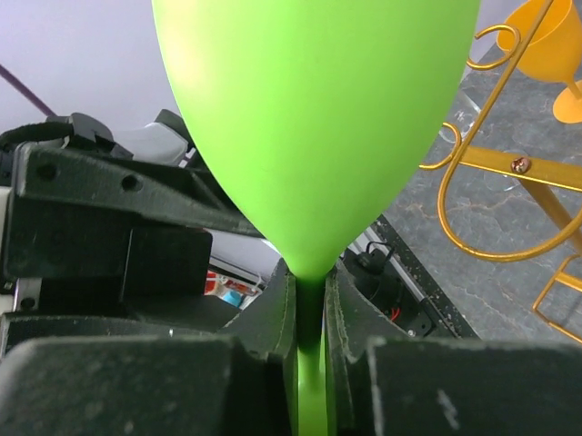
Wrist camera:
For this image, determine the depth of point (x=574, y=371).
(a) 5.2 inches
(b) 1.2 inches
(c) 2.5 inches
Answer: b
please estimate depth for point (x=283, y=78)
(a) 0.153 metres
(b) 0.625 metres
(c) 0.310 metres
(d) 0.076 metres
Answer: d
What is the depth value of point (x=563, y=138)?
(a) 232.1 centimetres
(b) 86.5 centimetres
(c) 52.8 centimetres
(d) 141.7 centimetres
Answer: c
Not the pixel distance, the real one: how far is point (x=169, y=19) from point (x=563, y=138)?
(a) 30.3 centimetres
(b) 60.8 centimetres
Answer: b
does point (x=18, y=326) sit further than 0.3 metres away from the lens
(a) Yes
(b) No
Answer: b
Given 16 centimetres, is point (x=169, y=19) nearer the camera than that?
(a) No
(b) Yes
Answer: b
